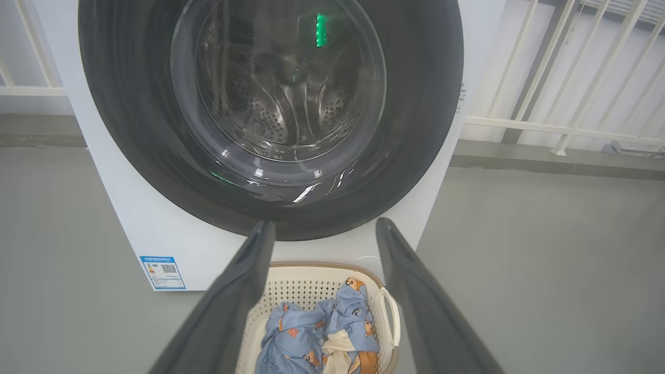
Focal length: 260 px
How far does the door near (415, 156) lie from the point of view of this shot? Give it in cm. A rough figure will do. 39 cm
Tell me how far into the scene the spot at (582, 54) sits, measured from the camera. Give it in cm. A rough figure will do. 109 cm
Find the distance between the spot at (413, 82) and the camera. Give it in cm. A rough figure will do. 34 cm
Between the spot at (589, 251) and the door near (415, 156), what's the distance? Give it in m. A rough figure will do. 0.91 m
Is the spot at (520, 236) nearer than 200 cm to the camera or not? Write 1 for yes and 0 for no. 1
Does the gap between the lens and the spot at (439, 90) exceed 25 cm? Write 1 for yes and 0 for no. 1
